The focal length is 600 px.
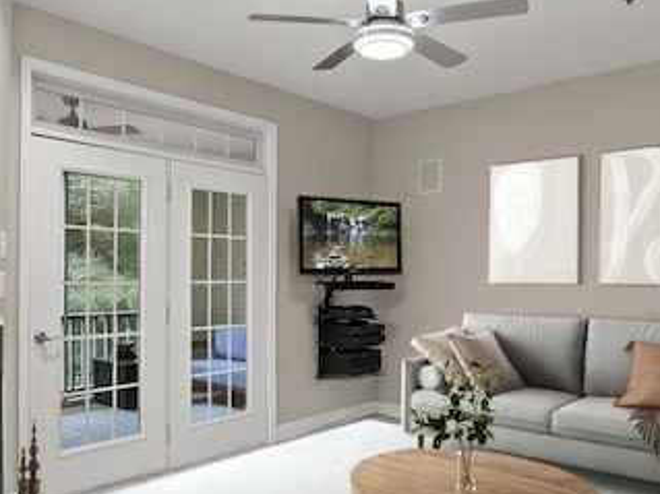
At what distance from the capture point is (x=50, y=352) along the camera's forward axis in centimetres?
332

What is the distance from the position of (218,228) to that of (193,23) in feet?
4.72

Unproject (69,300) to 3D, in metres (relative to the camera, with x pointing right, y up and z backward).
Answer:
(-1.58, -0.33, -3.46)

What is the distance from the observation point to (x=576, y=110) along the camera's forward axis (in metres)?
4.82

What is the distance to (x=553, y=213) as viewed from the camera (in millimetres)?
4853

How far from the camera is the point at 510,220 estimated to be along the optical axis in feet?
16.6

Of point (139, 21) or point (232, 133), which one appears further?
point (232, 133)

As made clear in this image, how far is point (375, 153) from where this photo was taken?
5920 mm

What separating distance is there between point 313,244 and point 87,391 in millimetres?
2146

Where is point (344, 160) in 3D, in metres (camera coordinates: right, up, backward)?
(0.11, 0.78, -5.56)

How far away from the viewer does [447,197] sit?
543 cm

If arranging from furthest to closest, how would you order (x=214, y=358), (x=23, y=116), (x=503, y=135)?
(x=503, y=135) → (x=214, y=358) → (x=23, y=116)

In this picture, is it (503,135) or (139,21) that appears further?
(503,135)

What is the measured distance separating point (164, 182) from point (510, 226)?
2.81 meters

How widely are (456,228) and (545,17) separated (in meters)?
2.05

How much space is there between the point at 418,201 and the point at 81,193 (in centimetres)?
309

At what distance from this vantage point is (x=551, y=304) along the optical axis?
191 inches

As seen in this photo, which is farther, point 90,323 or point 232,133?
point 232,133

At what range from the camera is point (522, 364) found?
4.63 meters

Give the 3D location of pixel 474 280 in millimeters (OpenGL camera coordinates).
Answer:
(1210, -299, -5220)

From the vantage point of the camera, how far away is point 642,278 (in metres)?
4.48

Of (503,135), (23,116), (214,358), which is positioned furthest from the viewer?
(503,135)

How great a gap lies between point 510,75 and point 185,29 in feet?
8.00
